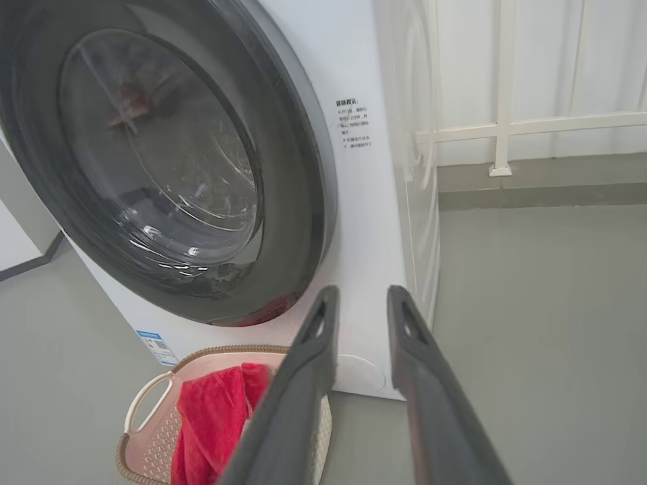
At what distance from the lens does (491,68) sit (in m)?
0.852

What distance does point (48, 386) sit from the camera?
78.3 cm

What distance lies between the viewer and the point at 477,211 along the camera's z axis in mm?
978

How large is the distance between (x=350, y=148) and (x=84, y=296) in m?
1.167

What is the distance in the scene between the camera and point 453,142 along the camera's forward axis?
3.273ft

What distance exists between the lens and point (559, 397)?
45.8cm

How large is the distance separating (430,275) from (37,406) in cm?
88.0

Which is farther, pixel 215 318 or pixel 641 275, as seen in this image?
pixel 641 275

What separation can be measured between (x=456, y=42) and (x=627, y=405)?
2.932 ft

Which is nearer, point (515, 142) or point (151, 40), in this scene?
point (151, 40)

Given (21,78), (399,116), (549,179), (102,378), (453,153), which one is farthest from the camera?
(453,153)

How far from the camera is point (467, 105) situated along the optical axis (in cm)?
92.1

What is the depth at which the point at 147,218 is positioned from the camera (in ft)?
1.702

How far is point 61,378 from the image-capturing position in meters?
0.794

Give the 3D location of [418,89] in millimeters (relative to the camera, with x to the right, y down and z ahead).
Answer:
(129, -207, 432)

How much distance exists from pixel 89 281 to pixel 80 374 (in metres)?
0.516

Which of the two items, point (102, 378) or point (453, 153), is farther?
point (453, 153)

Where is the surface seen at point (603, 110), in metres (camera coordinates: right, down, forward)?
(0.768, -0.365, 0.816)

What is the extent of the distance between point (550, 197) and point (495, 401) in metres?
0.657

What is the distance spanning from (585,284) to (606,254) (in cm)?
12.6

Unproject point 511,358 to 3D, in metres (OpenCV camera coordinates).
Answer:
(0.325, 0.200, 0.537)

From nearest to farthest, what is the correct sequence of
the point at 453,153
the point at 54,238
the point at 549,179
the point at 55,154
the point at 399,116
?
1. the point at 399,116
2. the point at 55,154
3. the point at 549,179
4. the point at 453,153
5. the point at 54,238

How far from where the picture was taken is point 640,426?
0.393 meters
